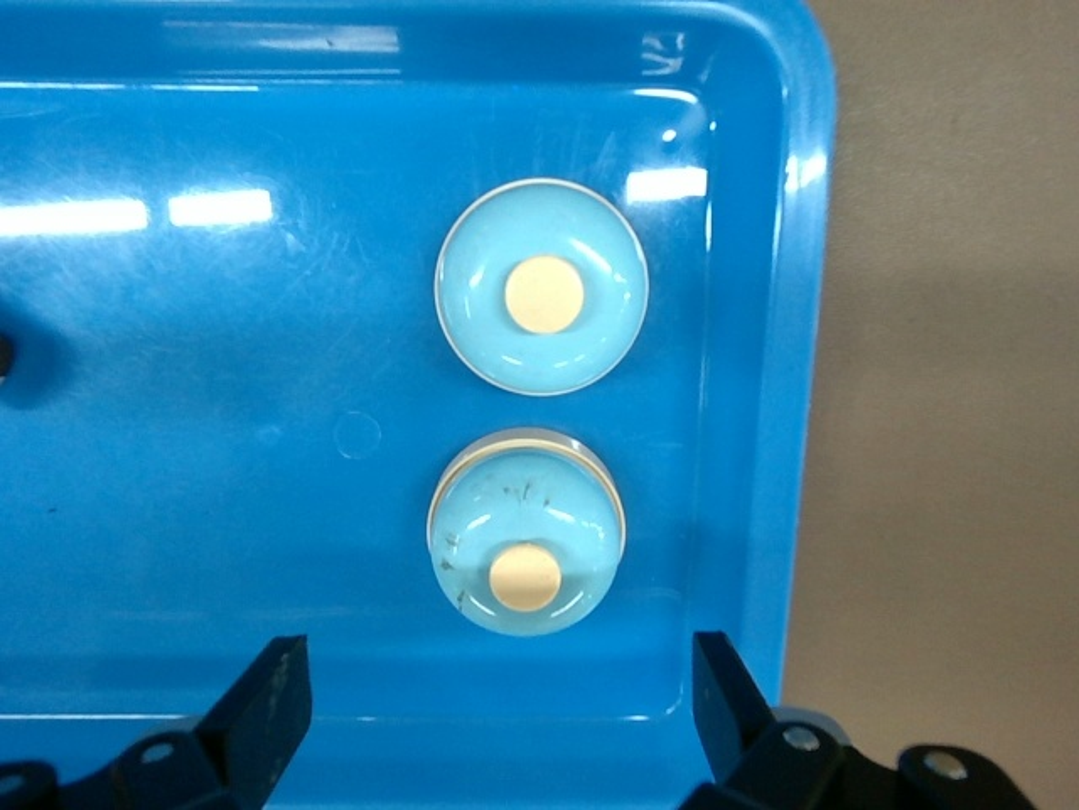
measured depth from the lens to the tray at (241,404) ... 8.4 inches
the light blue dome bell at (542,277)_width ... 2.3 inches
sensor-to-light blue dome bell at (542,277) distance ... 6.4 inches
